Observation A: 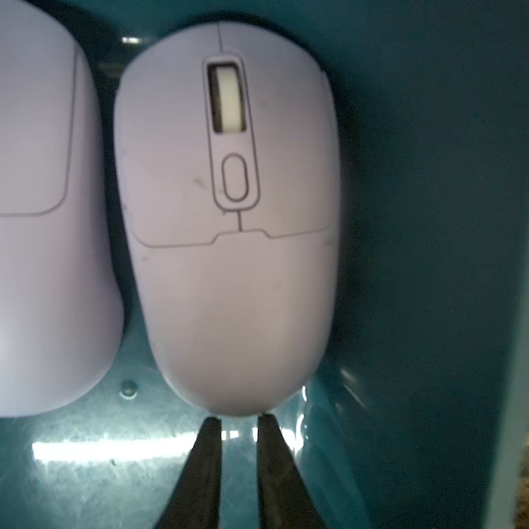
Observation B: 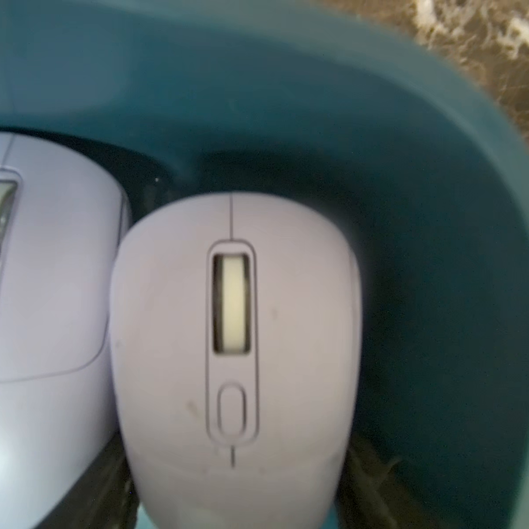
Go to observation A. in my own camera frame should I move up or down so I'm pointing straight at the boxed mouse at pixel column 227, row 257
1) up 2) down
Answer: 1
